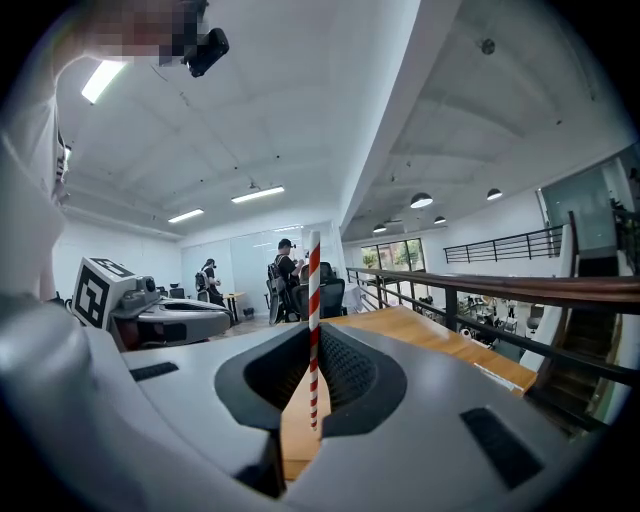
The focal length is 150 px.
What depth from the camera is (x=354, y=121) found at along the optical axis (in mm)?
1355

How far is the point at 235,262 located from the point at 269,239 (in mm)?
1221

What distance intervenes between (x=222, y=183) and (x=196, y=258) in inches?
101.13

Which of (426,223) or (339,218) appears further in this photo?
(426,223)

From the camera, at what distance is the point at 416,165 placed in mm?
3439

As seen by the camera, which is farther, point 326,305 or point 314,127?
point 314,127

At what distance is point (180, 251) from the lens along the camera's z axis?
409.1 centimetres

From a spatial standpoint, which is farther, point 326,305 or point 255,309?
point 255,309

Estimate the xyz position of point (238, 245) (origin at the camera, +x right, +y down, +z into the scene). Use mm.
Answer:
(-2340, -230, 4029)

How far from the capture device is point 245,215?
4071mm

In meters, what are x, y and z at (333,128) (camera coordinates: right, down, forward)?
(0.249, -2.295, 2.299)

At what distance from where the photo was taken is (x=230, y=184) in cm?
336.5

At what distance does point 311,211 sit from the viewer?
4.023 m

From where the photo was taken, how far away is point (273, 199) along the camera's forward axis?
159.86 inches

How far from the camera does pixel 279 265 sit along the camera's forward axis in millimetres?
2037

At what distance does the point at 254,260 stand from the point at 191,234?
2602 millimetres

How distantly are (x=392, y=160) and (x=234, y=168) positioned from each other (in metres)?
3.846
